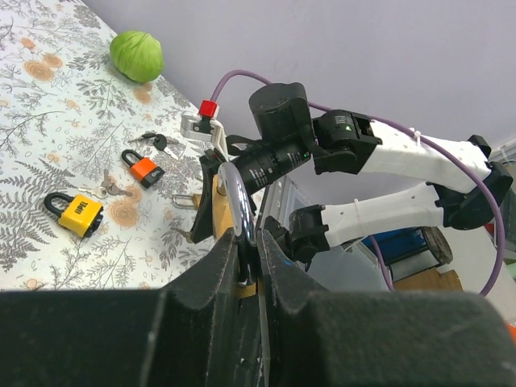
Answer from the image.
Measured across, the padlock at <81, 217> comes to 45 millimeters.
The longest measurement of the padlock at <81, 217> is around 71 millimeters.
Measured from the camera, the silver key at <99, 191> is 458 millimeters away.
